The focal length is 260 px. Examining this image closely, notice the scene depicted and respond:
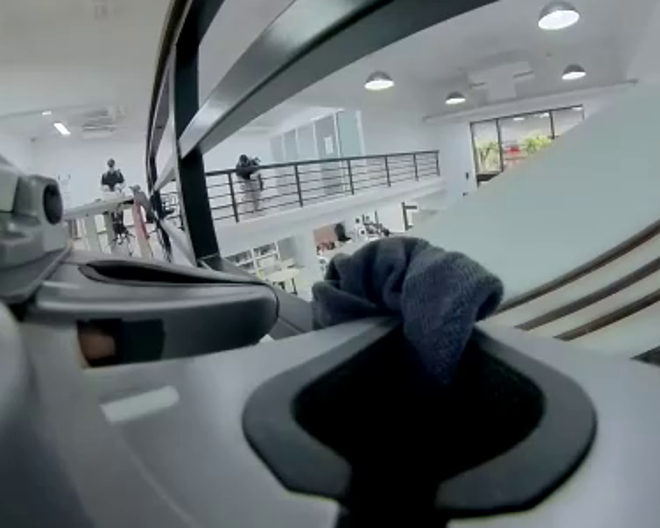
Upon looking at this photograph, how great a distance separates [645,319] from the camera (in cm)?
79.1

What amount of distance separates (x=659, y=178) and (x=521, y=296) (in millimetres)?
1039

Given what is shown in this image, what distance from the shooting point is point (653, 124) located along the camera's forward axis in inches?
18.59

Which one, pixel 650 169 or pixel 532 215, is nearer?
pixel 650 169

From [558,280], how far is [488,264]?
46.1cm

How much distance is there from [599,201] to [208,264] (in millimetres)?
1547

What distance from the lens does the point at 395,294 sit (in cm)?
11.3

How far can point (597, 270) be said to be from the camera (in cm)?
94.4

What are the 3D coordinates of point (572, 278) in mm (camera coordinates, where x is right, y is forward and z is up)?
(1263, 1061, -170)

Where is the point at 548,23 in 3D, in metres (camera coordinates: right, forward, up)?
(2.244, 1.424, 2.610)

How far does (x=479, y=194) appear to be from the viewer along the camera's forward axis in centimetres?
139.6

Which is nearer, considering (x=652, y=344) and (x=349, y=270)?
(x=349, y=270)

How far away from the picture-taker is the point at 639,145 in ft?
1.863

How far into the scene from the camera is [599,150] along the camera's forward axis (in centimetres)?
74.2

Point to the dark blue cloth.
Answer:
(407, 286)

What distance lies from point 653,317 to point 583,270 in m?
0.495

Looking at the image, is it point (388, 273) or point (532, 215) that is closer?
point (388, 273)

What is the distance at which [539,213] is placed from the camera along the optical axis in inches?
44.31
